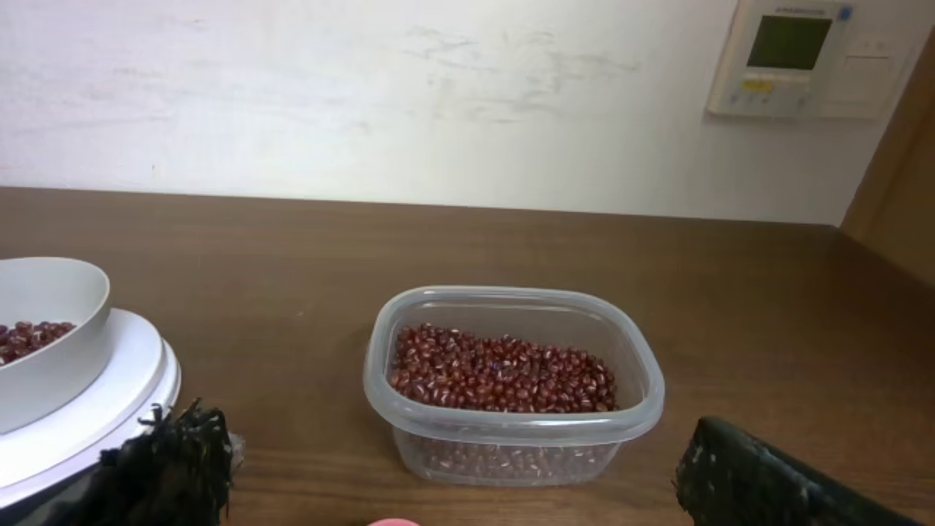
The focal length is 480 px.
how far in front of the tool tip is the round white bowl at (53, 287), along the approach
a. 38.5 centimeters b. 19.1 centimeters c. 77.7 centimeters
b
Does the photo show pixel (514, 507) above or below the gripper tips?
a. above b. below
b
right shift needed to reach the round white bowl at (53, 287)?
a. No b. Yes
a
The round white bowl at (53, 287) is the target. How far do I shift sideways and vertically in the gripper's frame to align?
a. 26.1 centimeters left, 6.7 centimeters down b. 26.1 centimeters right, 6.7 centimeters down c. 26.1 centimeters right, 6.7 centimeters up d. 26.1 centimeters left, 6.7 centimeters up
a
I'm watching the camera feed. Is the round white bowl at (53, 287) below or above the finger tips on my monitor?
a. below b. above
b
